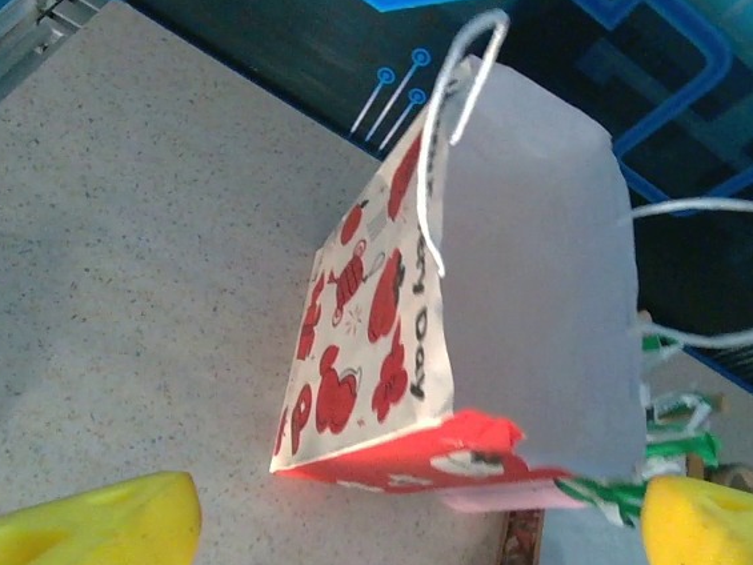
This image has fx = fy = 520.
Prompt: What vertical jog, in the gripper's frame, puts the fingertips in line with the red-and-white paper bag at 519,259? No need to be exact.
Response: down 34 millimeters

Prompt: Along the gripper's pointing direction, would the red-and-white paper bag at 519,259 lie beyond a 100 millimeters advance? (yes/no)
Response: yes

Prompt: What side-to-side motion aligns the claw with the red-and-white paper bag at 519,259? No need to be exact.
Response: right 55 millimeters

